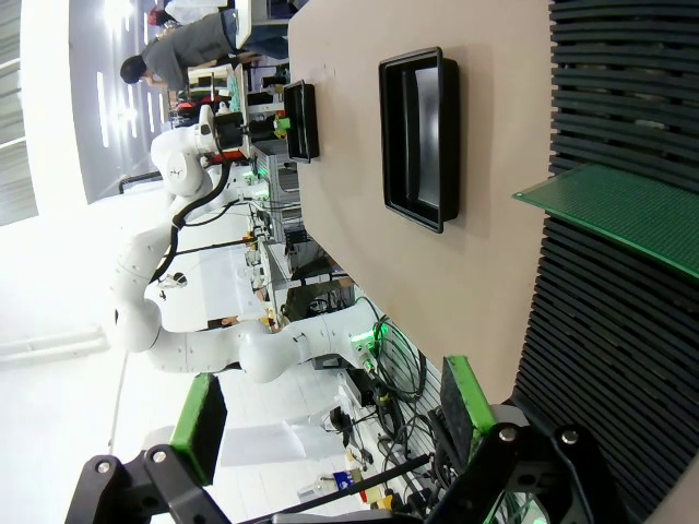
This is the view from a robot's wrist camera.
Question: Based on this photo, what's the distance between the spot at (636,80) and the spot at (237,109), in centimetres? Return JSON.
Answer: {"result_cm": 251.2}

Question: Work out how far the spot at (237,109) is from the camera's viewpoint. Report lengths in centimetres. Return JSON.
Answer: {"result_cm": 232.4}

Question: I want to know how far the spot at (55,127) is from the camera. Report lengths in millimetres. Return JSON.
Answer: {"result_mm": 2937}

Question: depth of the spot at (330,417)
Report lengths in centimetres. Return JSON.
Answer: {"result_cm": 132.2}

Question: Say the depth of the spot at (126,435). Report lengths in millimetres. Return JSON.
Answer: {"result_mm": 2884}

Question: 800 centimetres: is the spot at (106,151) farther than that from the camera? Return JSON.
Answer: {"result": false}

